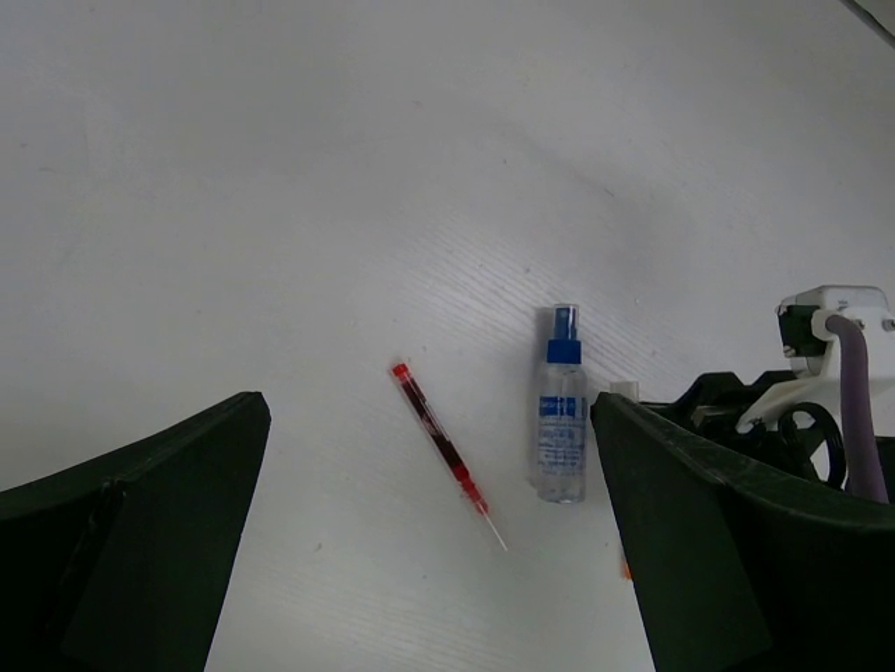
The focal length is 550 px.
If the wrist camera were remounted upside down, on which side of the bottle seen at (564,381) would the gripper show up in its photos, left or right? right
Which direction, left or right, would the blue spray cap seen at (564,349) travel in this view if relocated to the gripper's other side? left
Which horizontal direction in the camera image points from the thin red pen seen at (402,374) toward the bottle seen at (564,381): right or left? right
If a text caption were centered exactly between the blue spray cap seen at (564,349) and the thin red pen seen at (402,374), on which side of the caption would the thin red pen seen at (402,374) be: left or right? left
